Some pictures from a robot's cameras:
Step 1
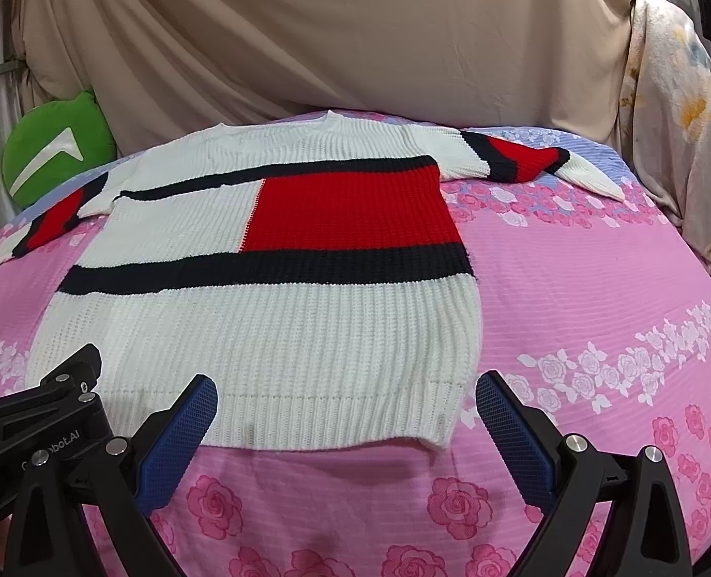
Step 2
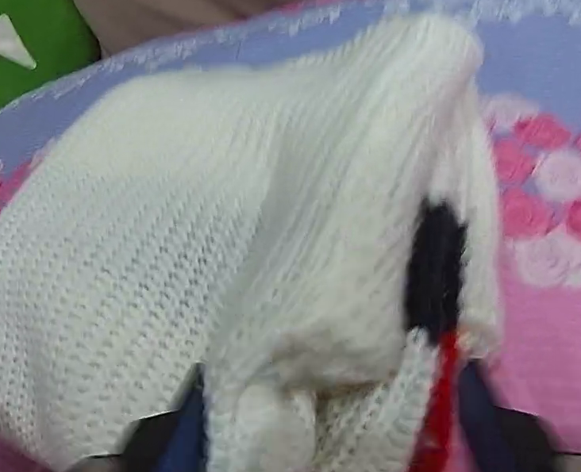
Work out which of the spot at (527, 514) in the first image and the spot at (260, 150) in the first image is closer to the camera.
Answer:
the spot at (527, 514) in the first image
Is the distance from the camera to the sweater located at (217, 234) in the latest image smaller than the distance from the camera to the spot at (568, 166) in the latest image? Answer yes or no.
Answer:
yes
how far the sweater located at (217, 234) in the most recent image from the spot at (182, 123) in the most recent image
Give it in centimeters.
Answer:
7.0 cm
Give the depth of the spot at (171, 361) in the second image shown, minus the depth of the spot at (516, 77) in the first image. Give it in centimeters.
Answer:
-36.1 cm
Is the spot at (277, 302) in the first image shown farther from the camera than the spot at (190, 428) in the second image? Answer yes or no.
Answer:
yes
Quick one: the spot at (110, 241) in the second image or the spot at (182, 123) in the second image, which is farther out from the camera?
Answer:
the spot at (182, 123) in the second image
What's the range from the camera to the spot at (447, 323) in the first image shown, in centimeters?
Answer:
21.1 cm
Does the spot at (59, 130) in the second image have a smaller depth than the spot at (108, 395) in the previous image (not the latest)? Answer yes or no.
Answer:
no
